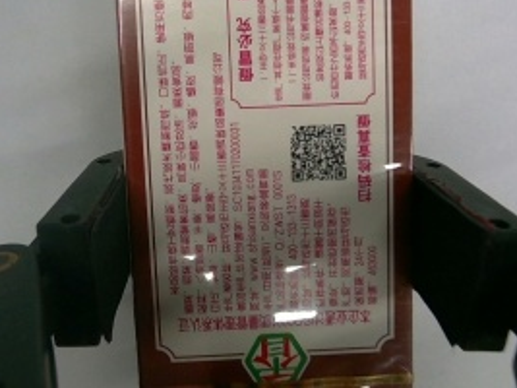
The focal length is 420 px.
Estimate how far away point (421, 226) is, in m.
0.079
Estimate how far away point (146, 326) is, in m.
0.081
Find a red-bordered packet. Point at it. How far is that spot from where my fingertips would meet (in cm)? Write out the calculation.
Where the fingertips would meet: at (258, 183), depth ≈ 11.4 cm
Red-bordered packet: at (266, 4), depth ≈ 7.5 cm
Forward = object depth − fingertip depth = 7.5 − 11.4 = -3.9 cm
Right of the fingertips ≈ -0.2 cm
Down from the fingertips ≈ -3.4 cm
Straight-line distance = √(forward² + right² + down²) = √((-3.9)² + (-0.2)² + (-3.4)²) = 5.2 cm
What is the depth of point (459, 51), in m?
0.111
